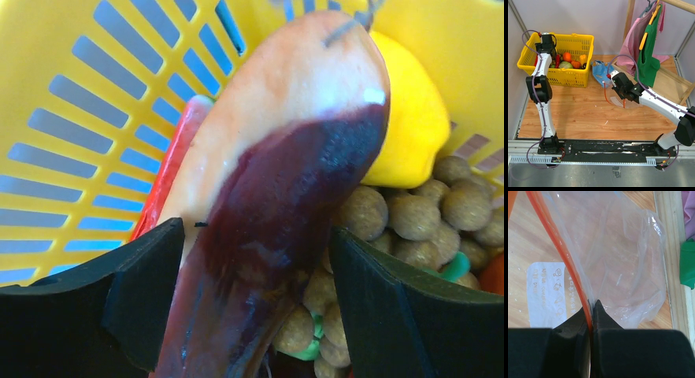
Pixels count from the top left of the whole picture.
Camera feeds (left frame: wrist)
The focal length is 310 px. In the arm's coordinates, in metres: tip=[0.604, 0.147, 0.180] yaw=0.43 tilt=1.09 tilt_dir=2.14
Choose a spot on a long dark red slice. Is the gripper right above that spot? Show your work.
Long dark red slice: pixel (268, 205)
Where the gripper would land: (255, 230)
Offset right in the image ~ 0.010 m
Offset up in the image ~ 0.008 m
Image right, in the arm's axes = (cos(yaw), sin(yaw)) = (cos(0.43), sin(0.43)) = (0.909, 0.417)
Image up, in the arm's axes = (-sin(yaw), cos(yaw)) = (-0.417, 0.909)
Move = offset right * image right + offset up * image up = 0.010 * (0.909, 0.417) + 0.008 * (-0.417, 0.909) = (0.006, 0.011) m
Goal = tip + move = (0.604, 0.147) + (0.006, 0.011) = (0.610, 0.158) m
Distance to move = sqrt(0.006**2 + 0.011**2) = 0.013 m
Lined up (within 0.02 m)? 0.013 < 0.02, so yes
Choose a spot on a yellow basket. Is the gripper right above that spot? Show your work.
Yellow basket: pixel (78, 117)
Where the gripper would land: (255, 230)
Offset right in the image ~ -0.070 m
Offset up in the image ~ 0.045 m
Image right, in the arm's axes = (cos(yaw), sin(yaw)) = (cos(0.43), sin(0.43)) = (0.909, 0.417)
Image up, in the arm's axes = (-sin(yaw), cos(yaw)) = (-0.417, 0.909)
Move = offset right * image right + offset up * image up = -0.070 * (0.909, 0.417) + 0.045 * (-0.417, 0.909) = (-0.082, 0.012) m
Goal = tip + move = (0.604, 0.147) + (-0.082, 0.012) = (0.522, 0.159) m
Distance to move = sqrt((-0.082)**2 + 0.012**2) = 0.083 m
Lined up (within 0.02 m)? 0.083 >= 0.02, so no
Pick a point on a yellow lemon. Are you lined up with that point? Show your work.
Yellow lemon: pixel (410, 117)
Where the gripper would land: (255, 230)
Offset right in the image ~ 0.074 m
Offset up in the image ~ 0.054 m
Image right, in the arm's axes = (cos(yaw), sin(yaw)) = (cos(0.43), sin(0.43)) = (0.909, 0.417)
Image up, in the arm's axes = (-sin(yaw), cos(yaw)) = (-0.417, 0.909)
Move = offset right * image right + offset up * image up = 0.074 * (0.909, 0.417) + 0.054 * (-0.417, 0.909) = (0.045, 0.080) m
Goal = tip + move = (0.604, 0.147) + (0.045, 0.080) = (0.649, 0.227) m
Distance to move = sqrt(0.045**2 + 0.080**2) = 0.092 m
Lined up (within 0.02 m)? 0.092 >= 0.02, so no
